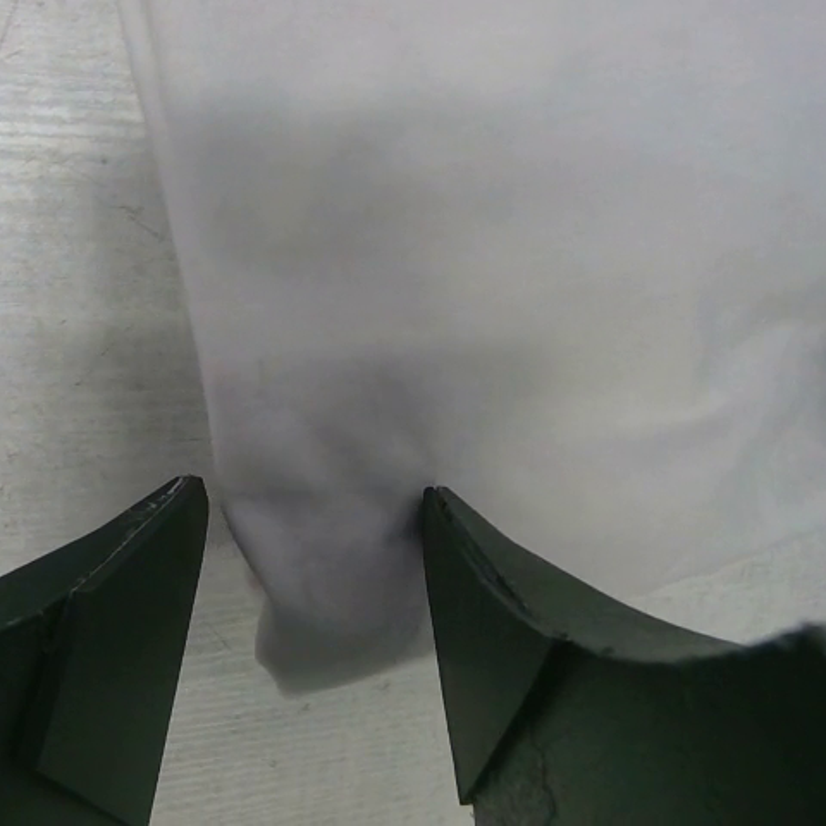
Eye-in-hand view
In gripper-forward terms, how far away is the white cloth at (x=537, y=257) from the tips?
(A) 11 cm
(B) 5 cm
(B)
Compute the lateral displacement of the white cloth from the center of the fingertips.
(A) left by 5 cm
(B) right by 5 cm
(B)
